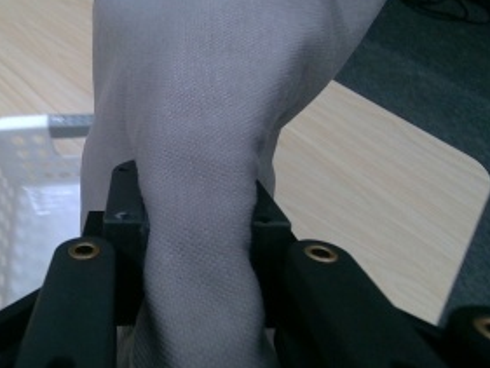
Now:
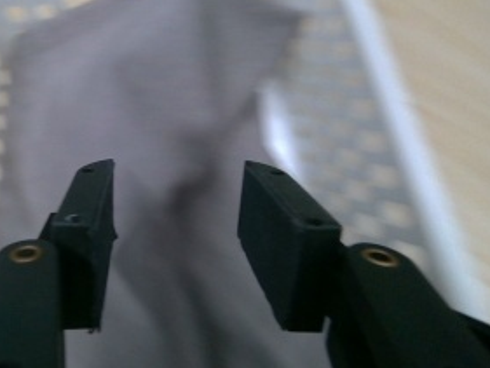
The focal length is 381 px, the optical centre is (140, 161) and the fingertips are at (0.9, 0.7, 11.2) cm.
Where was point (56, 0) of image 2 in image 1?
[49, 148]
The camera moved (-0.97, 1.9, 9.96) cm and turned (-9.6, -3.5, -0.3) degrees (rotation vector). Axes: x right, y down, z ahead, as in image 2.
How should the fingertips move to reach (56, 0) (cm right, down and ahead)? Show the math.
Same point in image 1: (49, 148)
Lens distortion: small
Without the rotation = (49, 148) rotated by (9.6, 3.5, 0.3) degrees = (72, 83)
Shift in y = 83 − 0 = 83 px
Pixels from centre = 83 − 161 = -78 px
Depth = (focal length × move down − pixels from centre × move ahead) / shift = (381 × 1.9 − (-78) × 9.96) / 83 = (723.9 − (-776.88)) / 83 = 1500.78 / 83 = 18.1 cm
Right of the camera = (x − centre x) × depth / focal length = (56 − 140) × 18.1 / 381 = -4.0 cm
Down from the camera = (y − centre y) × depth / focal length = (0 − 161) × 18.1 / 381 = -7.6 cm
From the fingertips = (right, down, depth) − fingertips = (-4.0, -7.6, 18.1) − (0.9, 0.7, 11.2) = (-4.9, -8.3, 6.9) cm
If I closed now, would that point be between the fingertips? no
